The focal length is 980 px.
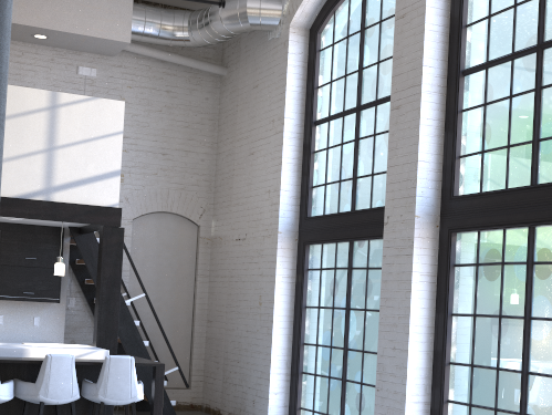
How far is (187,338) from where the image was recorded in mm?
13290

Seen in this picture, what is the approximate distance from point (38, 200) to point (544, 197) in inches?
199

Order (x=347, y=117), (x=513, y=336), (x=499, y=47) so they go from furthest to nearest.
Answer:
(x=347, y=117)
(x=499, y=47)
(x=513, y=336)

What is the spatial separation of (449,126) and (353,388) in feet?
9.77

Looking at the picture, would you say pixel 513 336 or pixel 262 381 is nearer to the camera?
pixel 513 336

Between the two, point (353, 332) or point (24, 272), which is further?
point (24, 272)

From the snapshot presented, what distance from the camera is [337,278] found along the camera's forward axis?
10545 millimetres

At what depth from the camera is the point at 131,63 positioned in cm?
1319

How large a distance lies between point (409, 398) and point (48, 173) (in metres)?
4.25

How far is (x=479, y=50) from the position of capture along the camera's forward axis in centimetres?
848

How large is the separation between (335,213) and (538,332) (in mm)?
3652

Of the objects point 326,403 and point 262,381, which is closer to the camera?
point 326,403

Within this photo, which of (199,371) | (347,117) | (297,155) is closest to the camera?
(347,117)

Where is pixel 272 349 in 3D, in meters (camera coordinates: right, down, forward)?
(-0.04, 1.63, 11.21)

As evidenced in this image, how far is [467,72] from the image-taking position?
338 inches

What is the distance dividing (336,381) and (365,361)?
66 centimetres

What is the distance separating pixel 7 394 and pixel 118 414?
3969 millimetres

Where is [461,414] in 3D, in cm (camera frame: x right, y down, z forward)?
(158, 175, 817)

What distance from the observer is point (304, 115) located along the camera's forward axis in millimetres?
11579

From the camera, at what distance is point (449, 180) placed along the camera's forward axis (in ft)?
28.2

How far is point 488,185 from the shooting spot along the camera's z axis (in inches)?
321

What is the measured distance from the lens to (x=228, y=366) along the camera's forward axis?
489 inches

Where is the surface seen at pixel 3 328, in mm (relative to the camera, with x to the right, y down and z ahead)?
(-3274, 1458, 11910)
